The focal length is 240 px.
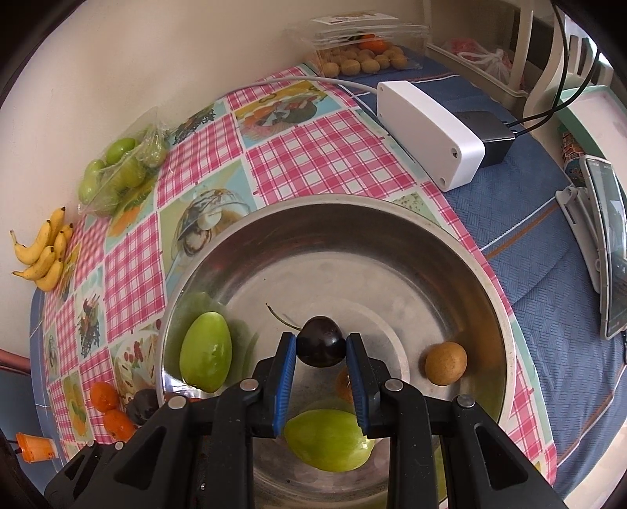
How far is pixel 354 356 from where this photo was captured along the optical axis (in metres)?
0.099

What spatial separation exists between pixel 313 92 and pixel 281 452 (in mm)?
377

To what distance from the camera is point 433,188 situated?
173mm

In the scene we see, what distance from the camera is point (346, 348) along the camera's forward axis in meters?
0.122

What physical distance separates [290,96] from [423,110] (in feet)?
0.642

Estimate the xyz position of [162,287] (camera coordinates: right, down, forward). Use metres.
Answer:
(-0.153, 0.012, 0.202)

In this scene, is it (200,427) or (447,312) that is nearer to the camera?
(200,427)

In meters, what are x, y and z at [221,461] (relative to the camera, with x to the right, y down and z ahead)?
(-0.024, 0.047, 0.044)

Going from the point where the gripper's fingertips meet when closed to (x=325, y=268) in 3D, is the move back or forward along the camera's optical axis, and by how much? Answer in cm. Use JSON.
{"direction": "forward", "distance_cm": 3.9}

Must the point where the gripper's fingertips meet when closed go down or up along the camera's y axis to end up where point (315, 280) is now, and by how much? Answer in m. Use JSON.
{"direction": "up", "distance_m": 0.033}

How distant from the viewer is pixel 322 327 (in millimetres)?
123

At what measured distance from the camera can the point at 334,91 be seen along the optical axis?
0.235 m

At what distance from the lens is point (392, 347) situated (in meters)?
0.146

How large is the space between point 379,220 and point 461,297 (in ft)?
0.232

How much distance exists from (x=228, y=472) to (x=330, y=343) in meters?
0.085

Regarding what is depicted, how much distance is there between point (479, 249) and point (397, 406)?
14.0 cm

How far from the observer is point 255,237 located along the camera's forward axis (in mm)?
163

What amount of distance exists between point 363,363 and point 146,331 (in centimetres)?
21.5

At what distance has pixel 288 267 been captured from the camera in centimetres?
17.4

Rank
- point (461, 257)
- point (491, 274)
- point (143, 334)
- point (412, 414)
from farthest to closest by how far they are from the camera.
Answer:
point (143, 334), point (491, 274), point (461, 257), point (412, 414)

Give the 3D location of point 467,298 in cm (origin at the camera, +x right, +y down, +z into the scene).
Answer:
(8.9, 1.4, 12.4)

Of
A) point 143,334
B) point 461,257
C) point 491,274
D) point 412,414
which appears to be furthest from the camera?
point 143,334

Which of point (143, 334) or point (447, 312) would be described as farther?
point (143, 334)

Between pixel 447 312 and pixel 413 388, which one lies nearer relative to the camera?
pixel 413 388

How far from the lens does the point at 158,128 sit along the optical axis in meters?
0.238

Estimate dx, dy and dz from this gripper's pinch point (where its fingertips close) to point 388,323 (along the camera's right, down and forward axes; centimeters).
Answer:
(4.5, -0.5, 2.1)

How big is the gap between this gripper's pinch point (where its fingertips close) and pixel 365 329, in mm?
39
